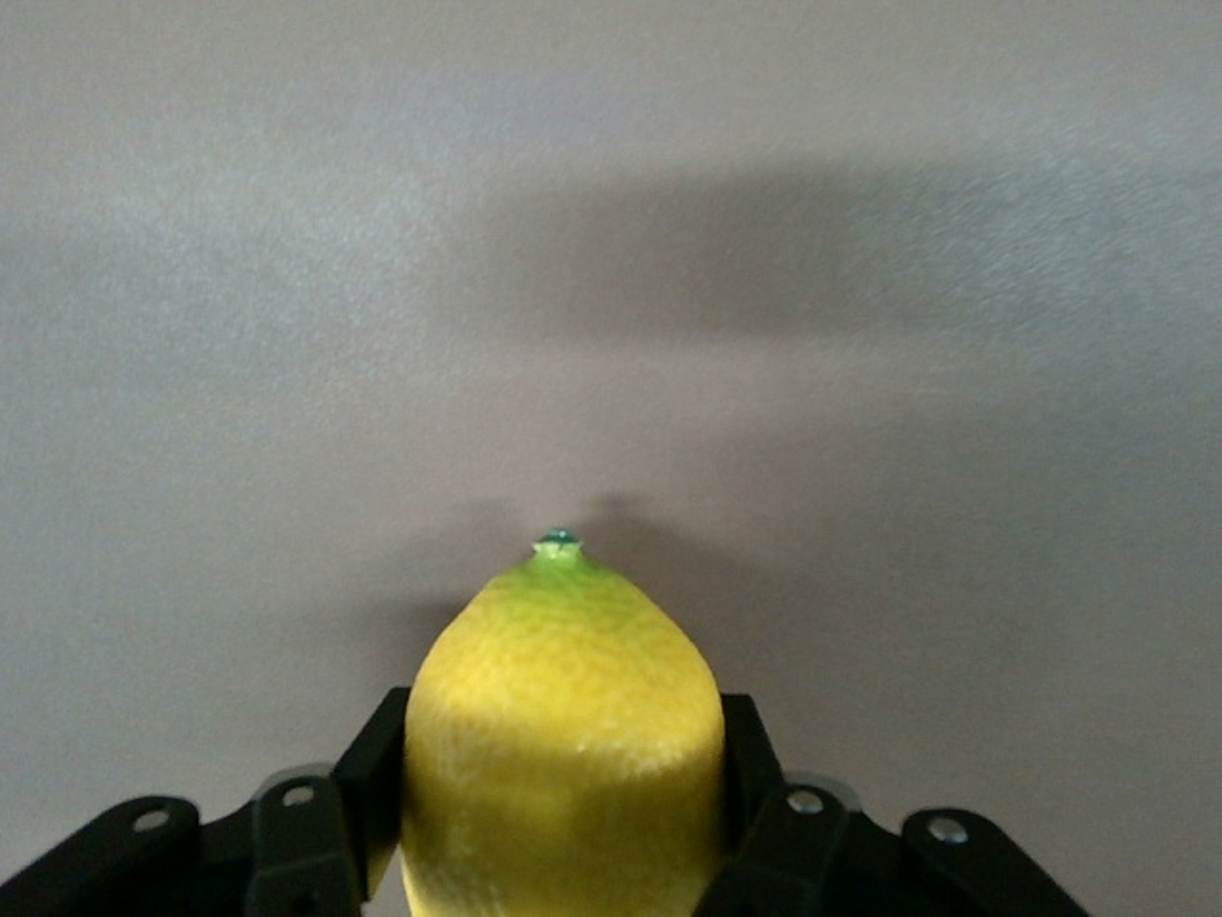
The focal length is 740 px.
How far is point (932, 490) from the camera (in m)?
0.162
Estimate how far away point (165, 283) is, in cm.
15.1
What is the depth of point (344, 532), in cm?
16.6
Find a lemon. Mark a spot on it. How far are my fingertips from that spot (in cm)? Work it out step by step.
Where the fingertips would meet: pixel (570, 746), depth ≈ 16.4 cm
Lemon: pixel (566, 730), depth ≈ 11.9 cm
Ahead = object depth − fingertip depth = 11.9 − 16.4 = -4.5 cm
Right of the fingertips ≈ 0.2 cm
Down from the fingertips ≈ -2.0 cm
Total distance = √(ahead² + right² + down²) = √((-4.5)² + 0.2² + (-2.0)²) = 4.9 cm
